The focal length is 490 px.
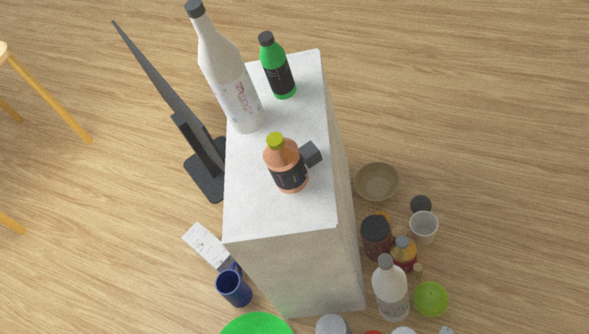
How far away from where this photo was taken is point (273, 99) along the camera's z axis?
3.439 ft

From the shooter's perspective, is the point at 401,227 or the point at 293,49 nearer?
the point at 401,227

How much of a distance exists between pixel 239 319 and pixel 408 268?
0.452m

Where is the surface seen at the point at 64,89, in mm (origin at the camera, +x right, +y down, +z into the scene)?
(-928, -313, 1985)

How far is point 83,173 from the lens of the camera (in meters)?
1.709

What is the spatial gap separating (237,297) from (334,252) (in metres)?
0.420

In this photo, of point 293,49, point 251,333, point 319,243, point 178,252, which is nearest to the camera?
point 319,243

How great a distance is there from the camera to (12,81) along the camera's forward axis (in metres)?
2.096

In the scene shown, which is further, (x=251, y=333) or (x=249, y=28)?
(x=249, y=28)

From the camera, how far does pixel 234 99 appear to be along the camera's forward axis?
3.024 ft

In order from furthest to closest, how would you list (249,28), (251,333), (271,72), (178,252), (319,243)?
(249,28) → (178,252) → (251,333) → (271,72) → (319,243)

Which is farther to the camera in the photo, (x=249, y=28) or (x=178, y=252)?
(x=249, y=28)

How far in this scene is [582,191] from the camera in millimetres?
1273

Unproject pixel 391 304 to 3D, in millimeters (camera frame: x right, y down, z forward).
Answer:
(215, 304, 1088)

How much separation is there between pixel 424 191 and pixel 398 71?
46.6 centimetres

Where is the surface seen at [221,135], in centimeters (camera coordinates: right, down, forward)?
(-24.5, -10.7, 166.0)

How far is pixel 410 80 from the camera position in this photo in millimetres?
1604

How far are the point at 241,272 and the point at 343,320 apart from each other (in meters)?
0.345

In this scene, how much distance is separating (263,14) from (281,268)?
1.264m

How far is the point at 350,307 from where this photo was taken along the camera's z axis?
3.973 feet

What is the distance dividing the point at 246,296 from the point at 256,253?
40.2 cm

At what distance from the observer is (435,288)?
3.774 feet

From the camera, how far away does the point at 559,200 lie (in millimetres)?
1275
